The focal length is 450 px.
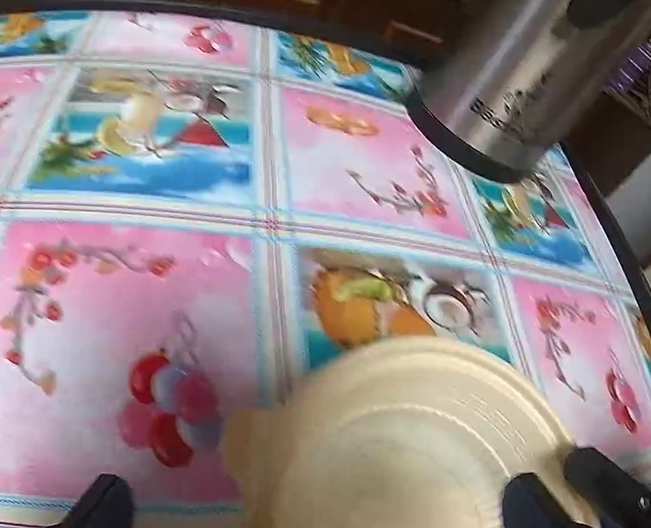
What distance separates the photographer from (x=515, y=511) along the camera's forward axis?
89 millimetres

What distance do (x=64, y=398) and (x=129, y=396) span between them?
0.087 ft

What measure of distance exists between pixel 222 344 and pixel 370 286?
0.083 meters

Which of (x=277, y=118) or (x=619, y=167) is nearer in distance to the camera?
(x=277, y=118)

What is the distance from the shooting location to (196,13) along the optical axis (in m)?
0.350

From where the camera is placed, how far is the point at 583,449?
145 mm

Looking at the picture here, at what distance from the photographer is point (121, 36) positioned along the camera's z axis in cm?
29.9

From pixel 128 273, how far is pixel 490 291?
0.656 ft

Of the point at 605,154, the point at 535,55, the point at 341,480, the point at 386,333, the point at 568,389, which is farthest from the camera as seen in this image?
the point at 605,154

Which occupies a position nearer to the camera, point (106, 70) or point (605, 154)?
point (106, 70)

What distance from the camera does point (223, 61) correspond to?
12.33 inches

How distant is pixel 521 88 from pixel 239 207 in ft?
0.688

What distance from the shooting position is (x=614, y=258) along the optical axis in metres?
0.360

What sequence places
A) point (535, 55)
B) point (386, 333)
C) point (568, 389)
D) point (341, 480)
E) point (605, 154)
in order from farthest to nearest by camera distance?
1. point (605, 154)
2. point (535, 55)
3. point (568, 389)
4. point (386, 333)
5. point (341, 480)

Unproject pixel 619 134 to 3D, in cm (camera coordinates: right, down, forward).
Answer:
(88.6, -43.9, 113.0)

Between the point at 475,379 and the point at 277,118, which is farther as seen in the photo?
the point at 277,118

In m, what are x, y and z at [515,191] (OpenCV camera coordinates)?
(0.155, -0.065, 0.347)

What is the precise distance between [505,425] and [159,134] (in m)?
0.235

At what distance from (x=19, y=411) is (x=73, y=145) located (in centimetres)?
15.2

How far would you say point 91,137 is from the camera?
22.7cm

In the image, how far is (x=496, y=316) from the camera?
0.249 meters

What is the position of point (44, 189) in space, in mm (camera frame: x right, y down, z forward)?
(-141, -44, 196)

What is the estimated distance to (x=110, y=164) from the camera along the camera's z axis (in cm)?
22.0
